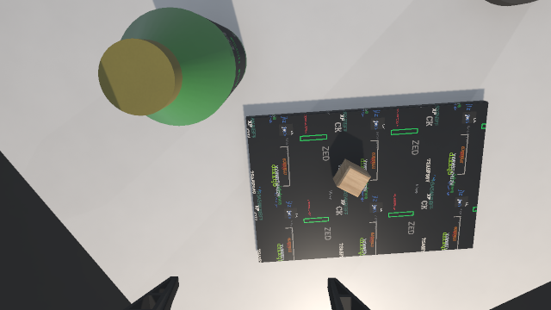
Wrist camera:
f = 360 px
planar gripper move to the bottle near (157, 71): 3.7 centimetres to the left, 8.8 centimetres up
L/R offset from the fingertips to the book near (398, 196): 13.4 centimetres to the right
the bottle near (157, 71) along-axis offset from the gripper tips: 1.3 centimetres
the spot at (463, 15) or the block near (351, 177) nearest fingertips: the block near (351, 177)
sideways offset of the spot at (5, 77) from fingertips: 24.3 centimetres to the left
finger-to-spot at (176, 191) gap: 23.5 centimetres
